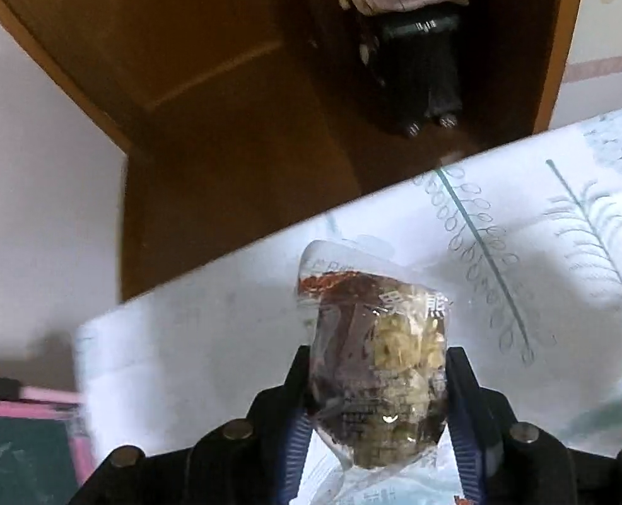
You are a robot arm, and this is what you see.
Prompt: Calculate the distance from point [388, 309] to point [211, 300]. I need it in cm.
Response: 22.3

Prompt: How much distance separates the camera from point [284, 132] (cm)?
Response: 123.1

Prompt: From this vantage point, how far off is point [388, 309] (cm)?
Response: 10.0

